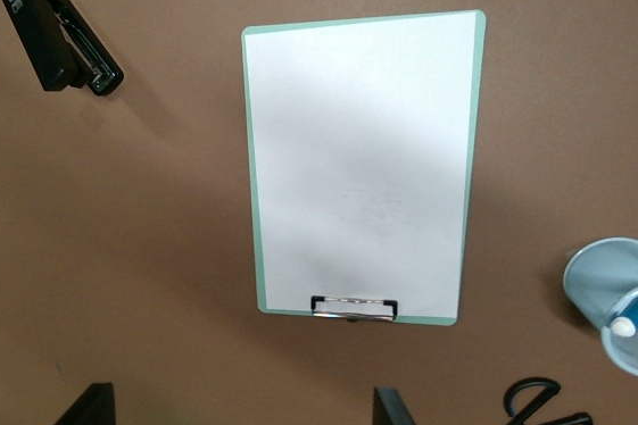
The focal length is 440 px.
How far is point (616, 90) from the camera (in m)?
0.38
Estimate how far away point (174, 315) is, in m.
0.56
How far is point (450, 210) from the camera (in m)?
0.44
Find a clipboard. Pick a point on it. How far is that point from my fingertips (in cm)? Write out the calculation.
Where the fingertips would meet: at (247, 397), depth ≈ 16.4 cm
Clipboard: at (361, 105), depth ≈ 42.7 cm
Forward = object depth - fingertip depth = 42.7 - 16.4 = 26.3 cm
Right of the fingertips ≈ 9.3 cm
Down from the fingertips ≈ -18.8 cm
Straight-line distance = √(forward² + right² + down²) = √(26.3² + 9.3² + (-18.8)²) = 33.6 cm
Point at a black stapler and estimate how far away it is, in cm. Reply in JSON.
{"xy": [40, 8], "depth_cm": 41.3}
